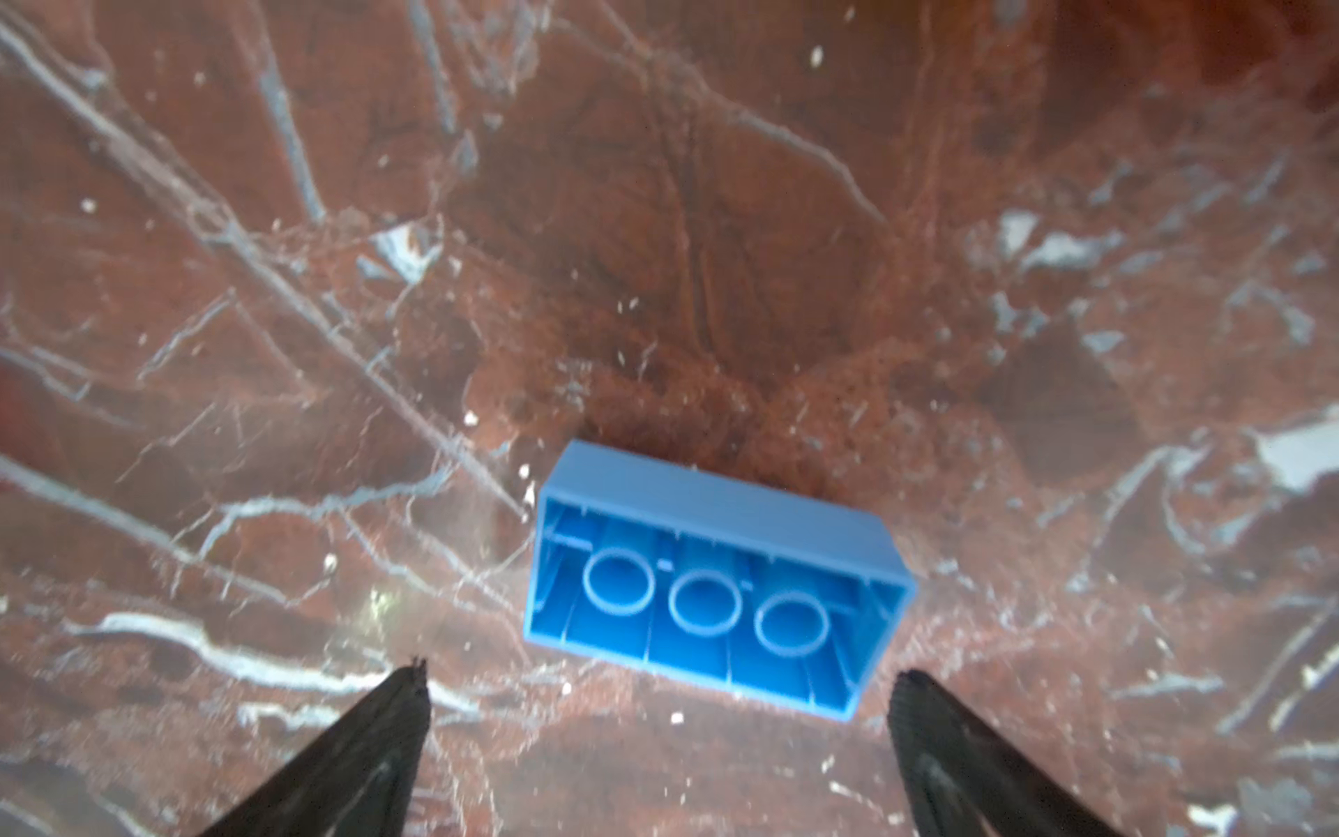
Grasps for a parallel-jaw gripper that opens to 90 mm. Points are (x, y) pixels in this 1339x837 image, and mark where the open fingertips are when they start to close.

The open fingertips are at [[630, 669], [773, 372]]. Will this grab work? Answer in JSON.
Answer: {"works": true}

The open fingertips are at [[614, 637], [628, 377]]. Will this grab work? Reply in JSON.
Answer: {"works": true}

